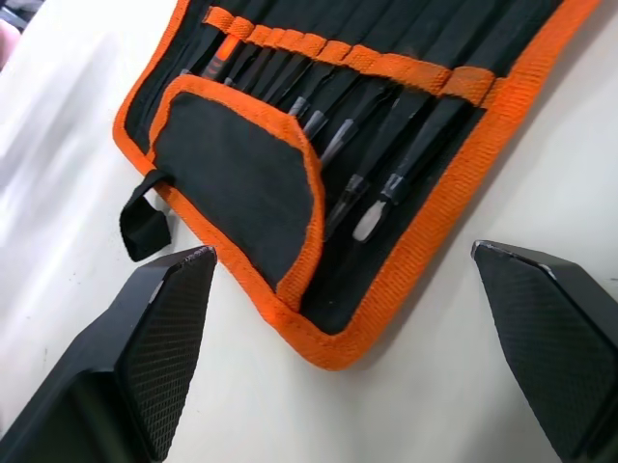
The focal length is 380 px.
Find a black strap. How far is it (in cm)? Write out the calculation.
Pixel: (145, 231)
Opposite edges: (121, 214), (164, 216)
Apparent size = √((164 − 121)² + (216 − 214)²) = 43 px
Real size ≈ 1.9 cm
Depth = focal length × real size / apparent size = 380 × 1.9 / 43 = 16.8 cm
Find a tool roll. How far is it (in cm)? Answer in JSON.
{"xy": [321, 135], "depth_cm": 13.8}
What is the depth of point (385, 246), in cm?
11.0
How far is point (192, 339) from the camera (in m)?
0.084
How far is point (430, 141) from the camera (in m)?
0.108
